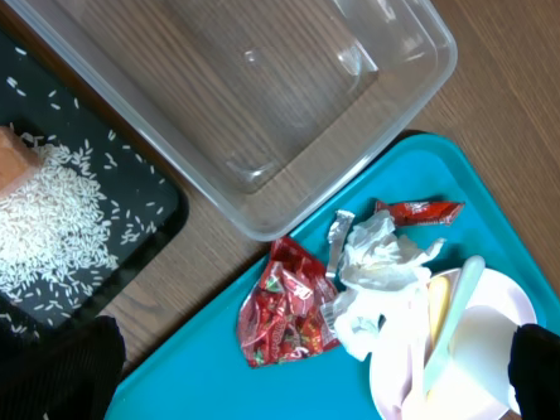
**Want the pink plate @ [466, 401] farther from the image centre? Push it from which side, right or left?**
left

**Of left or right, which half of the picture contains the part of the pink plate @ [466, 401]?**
right

